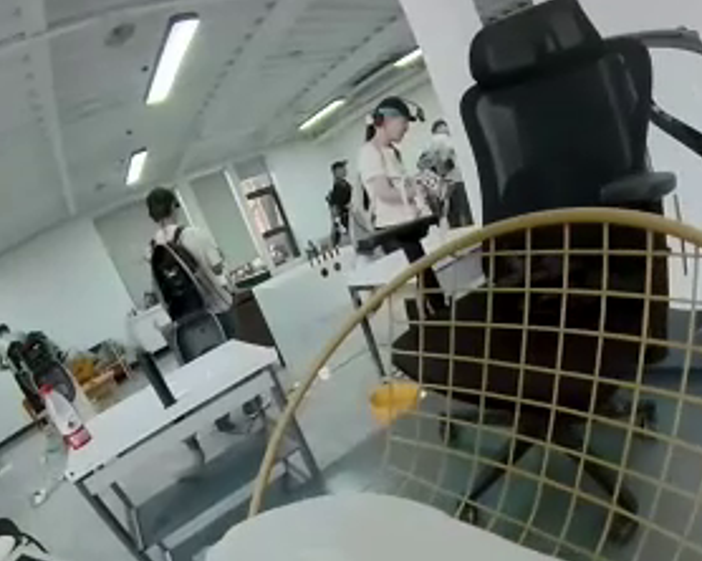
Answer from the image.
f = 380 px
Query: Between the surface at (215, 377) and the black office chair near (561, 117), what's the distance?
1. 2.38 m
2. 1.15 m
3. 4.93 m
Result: 2. 1.15 m
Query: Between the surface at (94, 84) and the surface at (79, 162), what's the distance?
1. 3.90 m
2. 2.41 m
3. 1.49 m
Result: 3. 1.49 m
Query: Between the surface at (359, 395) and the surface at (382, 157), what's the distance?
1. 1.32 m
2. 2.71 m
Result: 1. 1.32 m
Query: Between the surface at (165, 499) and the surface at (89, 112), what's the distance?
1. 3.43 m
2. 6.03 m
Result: 1. 3.43 m
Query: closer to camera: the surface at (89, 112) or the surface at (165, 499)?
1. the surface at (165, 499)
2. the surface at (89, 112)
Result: 1. the surface at (165, 499)
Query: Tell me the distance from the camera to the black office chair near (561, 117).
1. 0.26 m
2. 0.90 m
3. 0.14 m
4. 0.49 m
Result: 2. 0.90 m
